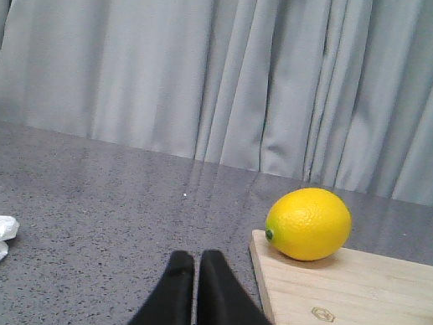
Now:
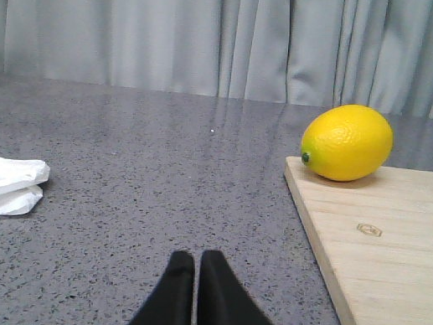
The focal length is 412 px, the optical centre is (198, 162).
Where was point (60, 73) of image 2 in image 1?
[43, 122]
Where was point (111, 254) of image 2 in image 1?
[69, 321]
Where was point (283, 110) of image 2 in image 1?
[255, 179]
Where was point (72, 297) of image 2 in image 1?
out of view
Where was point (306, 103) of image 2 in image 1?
[278, 173]
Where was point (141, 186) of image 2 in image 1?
[108, 249]
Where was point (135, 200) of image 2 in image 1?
[100, 264]
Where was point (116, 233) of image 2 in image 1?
[77, 299]
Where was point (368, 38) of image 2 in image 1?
[337, 120]
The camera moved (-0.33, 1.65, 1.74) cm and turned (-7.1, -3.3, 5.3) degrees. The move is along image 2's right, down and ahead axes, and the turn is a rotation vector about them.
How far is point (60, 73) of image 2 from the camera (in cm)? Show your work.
Match in image 1: (43, 122)
Lens distortion: small
Corrected for the turn = (43, 122) rotated by (7.1, 3.3, -5.3) degrees = (62, 84)
Parallax in y = 84 − 73 = 11 px
Pixels from centre = 84 − 162 = -78 px
Depth = (focal length × move down − pixels from centre × move ahead) / parallax = (412 × 1.65 − (-78) × 1.74) / 11 = (679.8 − (-135.72)) / 11 = 815.52 / 11 = 74.1 cm
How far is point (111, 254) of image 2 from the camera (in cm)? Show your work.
Match in image 1: (69, 321)
Lens distortion: small
Corrected for the turn = (69, 321) rotated by (7.1, 3.3, -5.3) degrees = (111, 272)
Parallax in y = 272 − 254 = 18 px
Pixels from centre = 272 − 162 = 110 px
Depth = (focal length × move down − pixels from centre × move ahead) / parallax = (412 × 1.65 − 110 × 1.74) / 18 = (679.8 − 191.4) / 18 = 488.4 / 18 = 27.1 cm
